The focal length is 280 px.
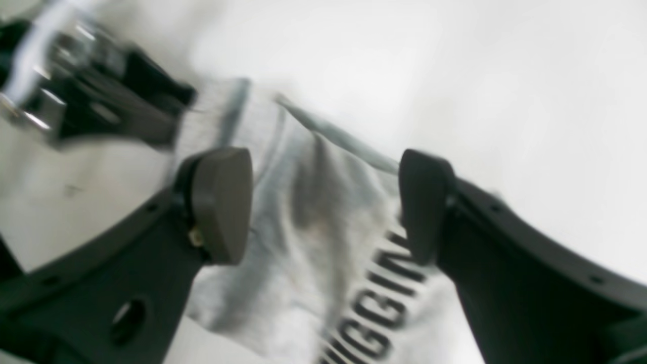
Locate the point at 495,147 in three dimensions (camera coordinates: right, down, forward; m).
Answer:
(0.154, -0.031, 0.248)

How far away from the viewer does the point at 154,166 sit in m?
0.27

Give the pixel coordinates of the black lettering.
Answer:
[384,303]

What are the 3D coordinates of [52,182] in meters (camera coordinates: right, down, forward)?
(-0.270, 0.000, 0.272)

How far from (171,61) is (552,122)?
0.36 metres

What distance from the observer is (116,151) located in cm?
27.0

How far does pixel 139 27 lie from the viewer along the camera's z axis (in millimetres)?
273

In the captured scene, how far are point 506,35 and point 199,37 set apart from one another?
28.7 centimetres

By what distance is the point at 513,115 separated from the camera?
0.25m

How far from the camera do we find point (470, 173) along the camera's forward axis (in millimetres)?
246

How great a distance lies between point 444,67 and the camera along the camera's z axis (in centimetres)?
25.2

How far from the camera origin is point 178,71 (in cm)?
27.4

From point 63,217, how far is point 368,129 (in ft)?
1.00

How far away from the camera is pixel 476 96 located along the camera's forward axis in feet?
0.82
